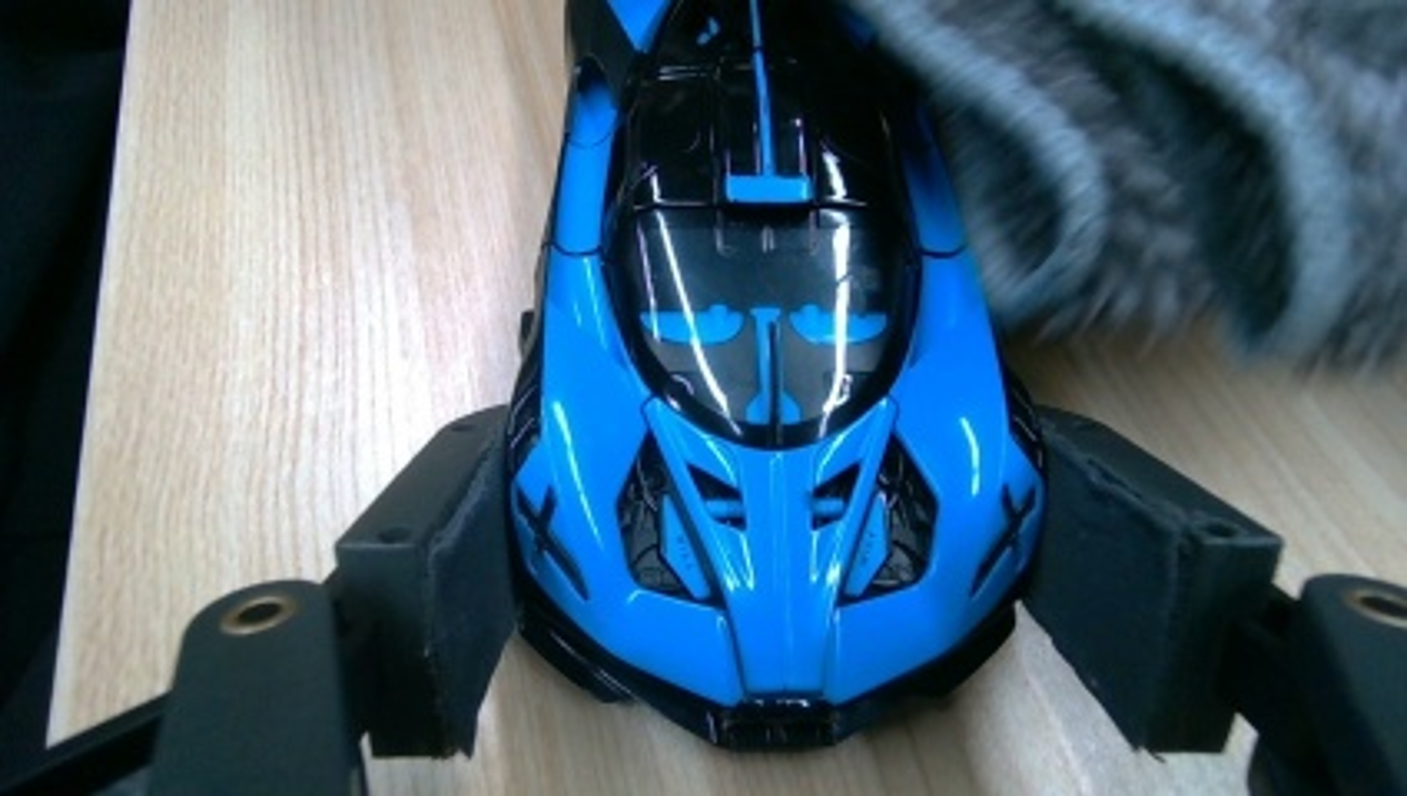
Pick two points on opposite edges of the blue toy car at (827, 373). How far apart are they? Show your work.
Actual span ≈ 5.5 cm
Endpoints: (522, 373), (1003, 373)
Span in the image = 1003 − 522 = 481 px
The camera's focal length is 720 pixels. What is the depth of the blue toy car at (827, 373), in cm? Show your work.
Depth = focal length × actual span / span in the image = 720 × 5.5 / 481 = 8.2 cm
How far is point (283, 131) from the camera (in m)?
0.15
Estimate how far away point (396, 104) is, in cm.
15.6
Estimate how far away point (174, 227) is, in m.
0.14
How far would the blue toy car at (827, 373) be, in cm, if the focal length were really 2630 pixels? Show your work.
Depth = focal length × actual span / span in the image = 2630 × 5.5 / 481 = 30.1 cm
